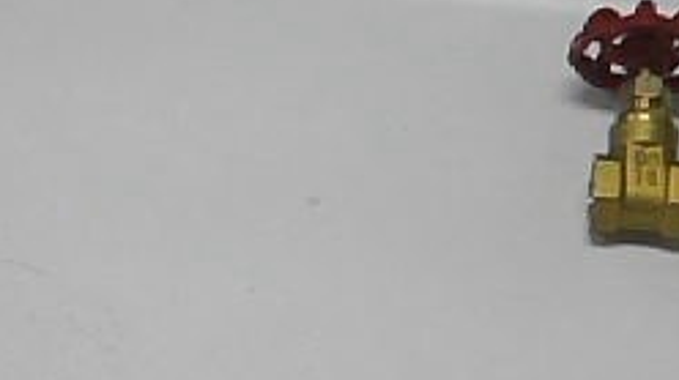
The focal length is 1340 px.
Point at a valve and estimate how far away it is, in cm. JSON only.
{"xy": [644, 53], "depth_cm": 44.9}
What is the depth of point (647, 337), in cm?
41.8
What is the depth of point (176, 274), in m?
0.42
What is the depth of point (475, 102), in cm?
46.9
